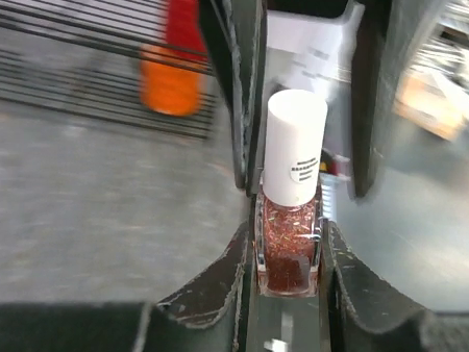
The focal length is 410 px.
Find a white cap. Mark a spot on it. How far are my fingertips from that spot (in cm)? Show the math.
Where the fingertips would meet: at (291, 229), depth ≈ 14.9 cm
White cap: at (296, 111), depth ≈ 10.3 cm
Forward = object depth - fingertip depth = 10.3 - 14.9 = -4.6 cm
Right of the fingertips ≈ 0.2 cm
Down from the fingertips ≈ -3.5 cm
Distance = √(forward² + right² + down²) = √((-4.6)² + 0.2² + (-3.5)²) = 5.8 cm
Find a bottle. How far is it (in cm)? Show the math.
Position in the image: (287, 229)
Opposite edges: (259, 191), (320, 194)
Size in pixels = √((320 - 259)² + (194 - 191)²) = 61 px
True size ≈ 1.9 cm
Depth = focal length × true size / size in pixels = 410 × 1.9 / 61 = 12.8 cm
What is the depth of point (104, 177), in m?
0.560
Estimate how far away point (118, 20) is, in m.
0.766
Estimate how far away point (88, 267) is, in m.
0.480
